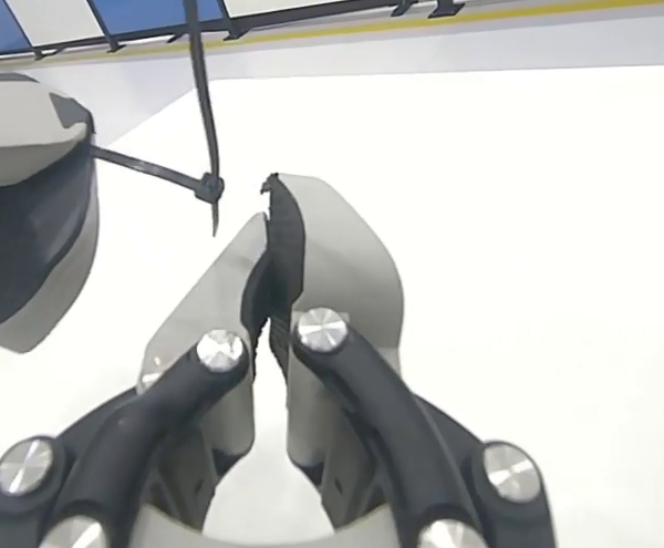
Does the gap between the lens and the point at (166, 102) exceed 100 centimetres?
yes

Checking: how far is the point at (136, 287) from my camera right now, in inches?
I'd say 12.9 inches.

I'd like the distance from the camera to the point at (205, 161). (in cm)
Depth: 44.2 centimetres.

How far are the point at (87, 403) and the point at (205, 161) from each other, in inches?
About 9.8 inches apart.

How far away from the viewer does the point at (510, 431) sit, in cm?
I'd say 21.0 centimetres.

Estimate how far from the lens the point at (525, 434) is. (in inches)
The camera is 8.2 inches from the point at (525, 434).

